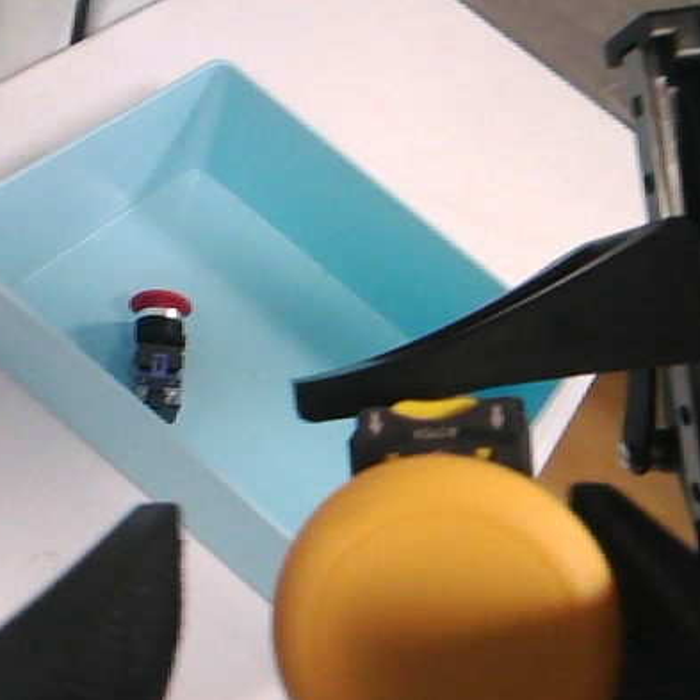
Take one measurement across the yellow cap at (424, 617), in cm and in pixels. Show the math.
True span ~ 3.7 cm
Edges: (275, 617), (618, 617)
Span in pixels = 618 - 275 = 343 px
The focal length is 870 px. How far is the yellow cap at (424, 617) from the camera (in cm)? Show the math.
Depth = focal length * true span / span in pixels = 870 * 3.7 / 343 = 9.4 cm
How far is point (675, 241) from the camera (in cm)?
14.9
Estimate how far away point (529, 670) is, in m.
0.088
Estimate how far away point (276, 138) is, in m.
0.610
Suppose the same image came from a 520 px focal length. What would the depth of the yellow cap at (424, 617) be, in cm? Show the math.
Depth = focal length * true span / span in pixels = 520 * 3.7 / 343 = 5.6 cm
